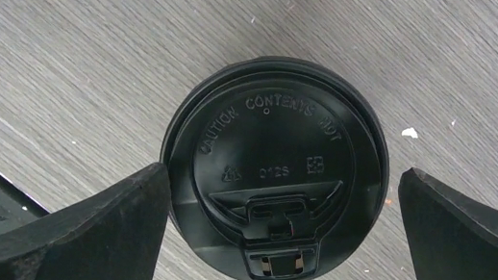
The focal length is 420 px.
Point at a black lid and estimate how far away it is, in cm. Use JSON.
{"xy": [275, 149], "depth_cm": 14.7}
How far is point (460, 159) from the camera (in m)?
0.261
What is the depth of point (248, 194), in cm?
15.1
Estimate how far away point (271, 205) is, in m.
0.152
